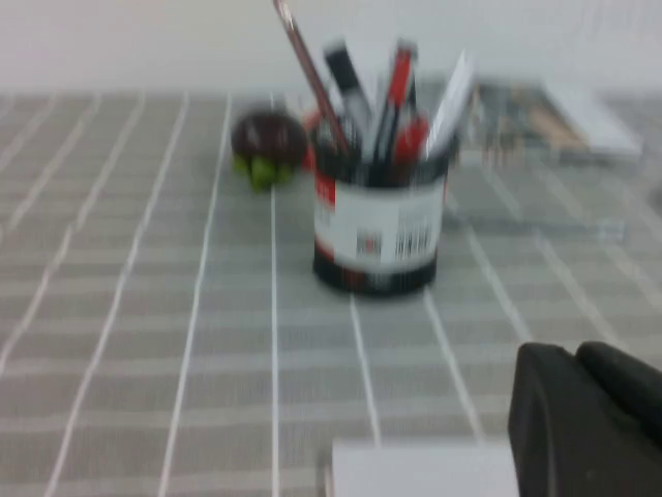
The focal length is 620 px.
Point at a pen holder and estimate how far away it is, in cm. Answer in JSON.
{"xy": [378, 212], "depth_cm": 35.6}
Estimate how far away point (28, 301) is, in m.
0.389
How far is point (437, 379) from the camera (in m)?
0.333
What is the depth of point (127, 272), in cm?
41.7
